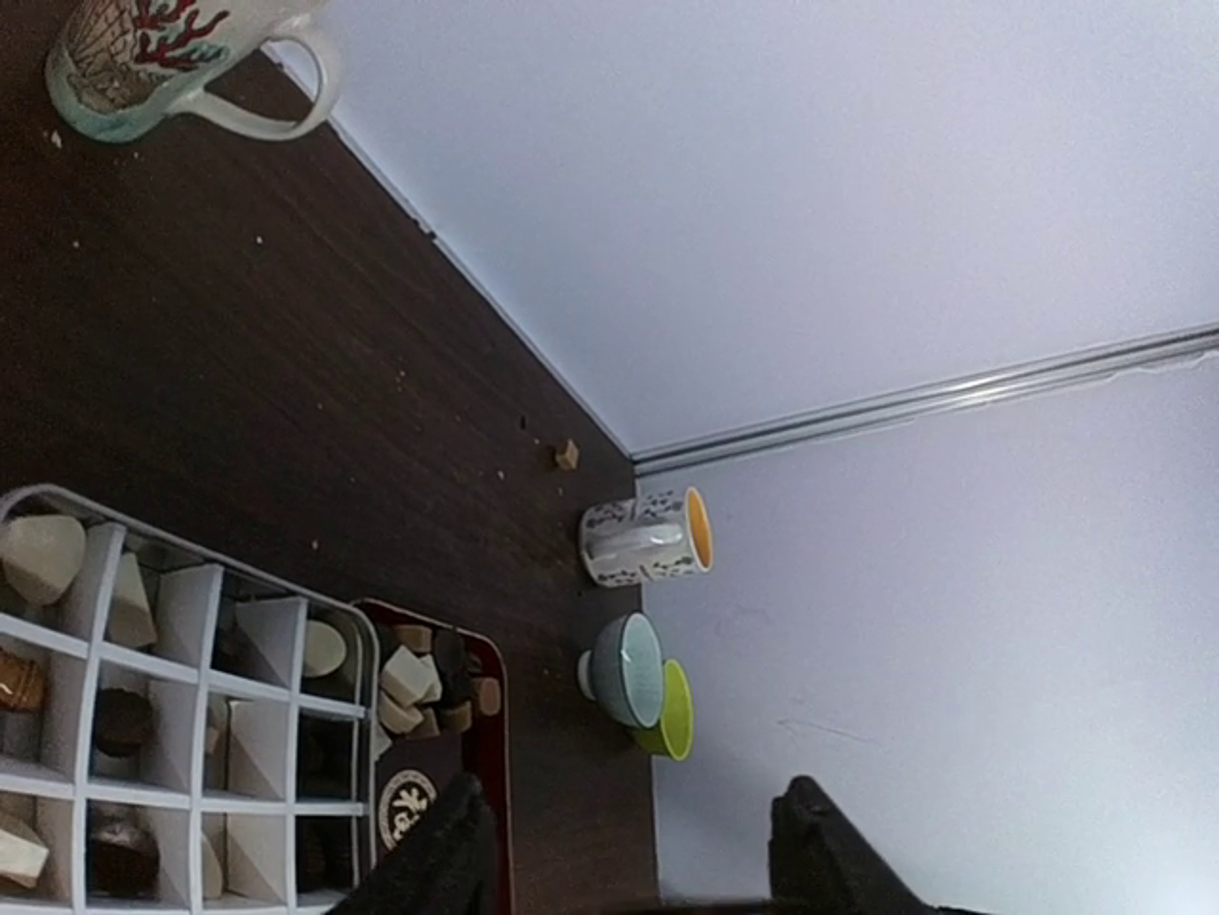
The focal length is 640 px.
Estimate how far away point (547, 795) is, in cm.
48.1
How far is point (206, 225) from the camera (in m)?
0.277
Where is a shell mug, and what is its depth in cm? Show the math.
Location: (644, 538)
Edge pixels: (582, 549), (709, 527)
Apparent size = √((709 − 582)² + (549 − 527)²) = 129 px
Physical size ≈ 13.6 cm
Distance = focal length × physical size / apparent size = 640 × 13.6 / 129 = 67.5 cm
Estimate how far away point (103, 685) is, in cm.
17.6
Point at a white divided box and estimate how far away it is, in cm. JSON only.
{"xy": [239, 662], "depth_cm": 23.9}
